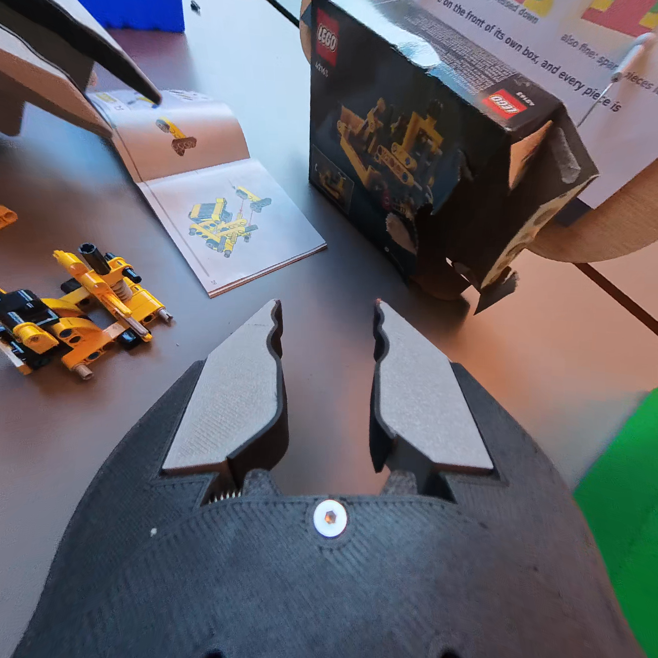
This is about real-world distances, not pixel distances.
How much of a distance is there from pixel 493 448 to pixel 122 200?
0.885 feet

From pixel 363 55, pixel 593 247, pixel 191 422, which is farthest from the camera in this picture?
pixel 593 247

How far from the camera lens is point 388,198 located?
7.60 inches

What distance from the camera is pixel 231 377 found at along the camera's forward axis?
86 mm

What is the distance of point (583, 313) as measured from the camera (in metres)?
0.254

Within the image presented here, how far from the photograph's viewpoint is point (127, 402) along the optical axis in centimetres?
14.6

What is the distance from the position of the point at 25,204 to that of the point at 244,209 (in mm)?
144

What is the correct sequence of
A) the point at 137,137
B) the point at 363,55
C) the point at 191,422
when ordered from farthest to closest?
the point at 137,137
the point at 363,55
the point at 191,422

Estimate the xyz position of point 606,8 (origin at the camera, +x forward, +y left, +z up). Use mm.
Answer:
(154, -154, 178)

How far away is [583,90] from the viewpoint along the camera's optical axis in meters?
0.165

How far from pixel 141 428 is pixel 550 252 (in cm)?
24.9

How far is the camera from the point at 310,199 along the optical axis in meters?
0.250

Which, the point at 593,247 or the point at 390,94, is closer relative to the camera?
the point at 390,94

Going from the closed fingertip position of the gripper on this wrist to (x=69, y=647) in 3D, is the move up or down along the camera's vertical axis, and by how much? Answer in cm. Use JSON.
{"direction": "down", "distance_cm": 5.6}

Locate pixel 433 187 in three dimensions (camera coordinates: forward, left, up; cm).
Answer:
(15.6, -5.9, 8.0)

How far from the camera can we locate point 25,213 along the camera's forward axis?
0.606 ft

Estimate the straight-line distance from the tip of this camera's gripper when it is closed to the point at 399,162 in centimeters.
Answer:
10.0

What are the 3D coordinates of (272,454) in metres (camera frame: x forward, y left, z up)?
(0.072, 0.015, -0.033)

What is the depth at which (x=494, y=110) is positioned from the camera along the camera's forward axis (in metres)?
0.120

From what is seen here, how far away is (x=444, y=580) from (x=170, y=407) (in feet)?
0.235

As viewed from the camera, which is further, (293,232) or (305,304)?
(293,232)

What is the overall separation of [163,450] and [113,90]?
0.365 metres

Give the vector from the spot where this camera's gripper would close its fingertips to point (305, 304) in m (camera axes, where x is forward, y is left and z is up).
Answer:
(0.045, 0.016, 0.003)

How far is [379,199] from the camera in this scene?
0.201 m

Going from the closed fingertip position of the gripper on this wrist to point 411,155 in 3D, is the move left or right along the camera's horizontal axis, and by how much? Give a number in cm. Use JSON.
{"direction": "right", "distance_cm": 4.8}

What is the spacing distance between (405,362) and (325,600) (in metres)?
0.065

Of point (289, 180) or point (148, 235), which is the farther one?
point (289, 180)
